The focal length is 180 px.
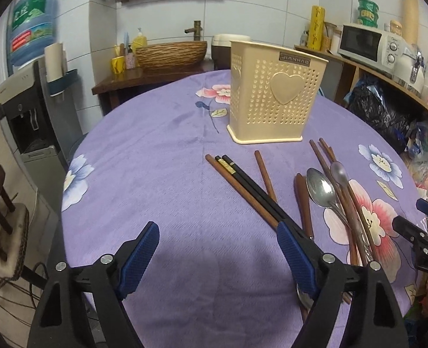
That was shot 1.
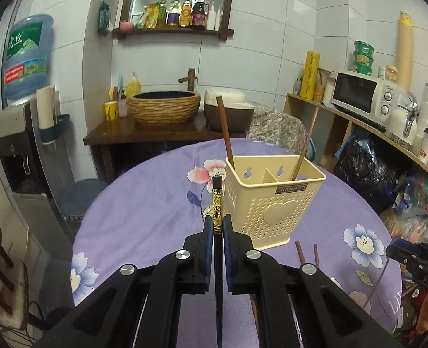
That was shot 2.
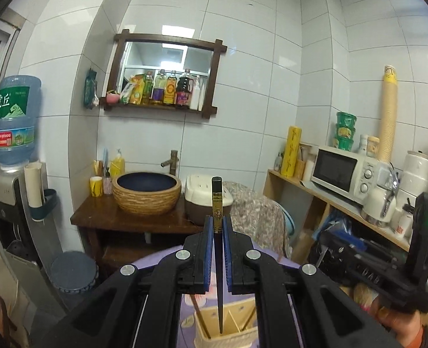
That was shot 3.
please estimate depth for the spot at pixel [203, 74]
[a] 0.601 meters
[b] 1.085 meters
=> b
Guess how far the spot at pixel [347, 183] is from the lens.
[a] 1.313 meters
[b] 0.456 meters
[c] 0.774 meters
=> c
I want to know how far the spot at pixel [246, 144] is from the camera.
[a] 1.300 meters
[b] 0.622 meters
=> a
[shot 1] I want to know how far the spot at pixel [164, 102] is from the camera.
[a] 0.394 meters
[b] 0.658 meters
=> a
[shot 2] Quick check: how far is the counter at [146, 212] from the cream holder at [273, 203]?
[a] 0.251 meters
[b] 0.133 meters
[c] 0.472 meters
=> a
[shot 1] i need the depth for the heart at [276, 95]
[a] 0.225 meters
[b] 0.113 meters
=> a
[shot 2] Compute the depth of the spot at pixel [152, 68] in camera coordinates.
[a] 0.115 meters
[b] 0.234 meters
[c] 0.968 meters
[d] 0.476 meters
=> c
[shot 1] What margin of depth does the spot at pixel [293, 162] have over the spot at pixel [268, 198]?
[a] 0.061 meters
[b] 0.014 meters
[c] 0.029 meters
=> a
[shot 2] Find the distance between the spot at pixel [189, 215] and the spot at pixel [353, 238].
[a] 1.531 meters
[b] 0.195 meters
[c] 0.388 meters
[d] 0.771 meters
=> c
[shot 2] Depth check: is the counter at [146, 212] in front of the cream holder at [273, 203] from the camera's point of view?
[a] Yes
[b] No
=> b
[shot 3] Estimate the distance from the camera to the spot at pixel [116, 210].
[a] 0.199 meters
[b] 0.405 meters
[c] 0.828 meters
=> c
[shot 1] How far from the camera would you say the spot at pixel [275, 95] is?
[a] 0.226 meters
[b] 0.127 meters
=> a
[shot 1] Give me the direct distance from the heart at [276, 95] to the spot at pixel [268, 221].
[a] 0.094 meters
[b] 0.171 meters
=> b
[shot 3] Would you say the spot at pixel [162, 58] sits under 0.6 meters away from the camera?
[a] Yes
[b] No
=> b
